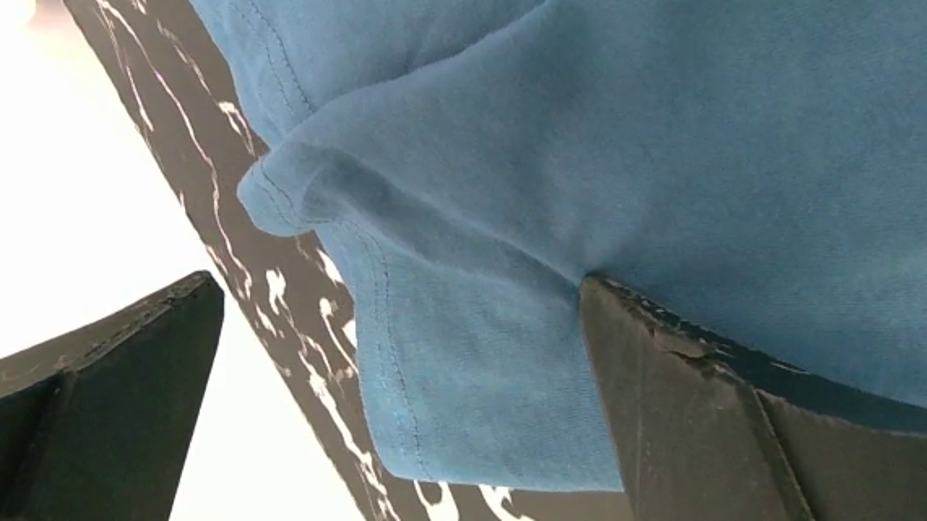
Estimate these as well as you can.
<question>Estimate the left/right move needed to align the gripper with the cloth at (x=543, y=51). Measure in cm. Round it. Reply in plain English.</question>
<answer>The side-to-side move that centers the gripper on the cloth at (x=543, y=51) is 3 cm right.</answer>
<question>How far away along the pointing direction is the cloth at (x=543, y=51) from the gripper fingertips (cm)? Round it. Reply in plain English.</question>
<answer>In the gripper's forward direction, the gap from the tips to the cloth at (x=543, y=51) measures 2 cm.</answer>
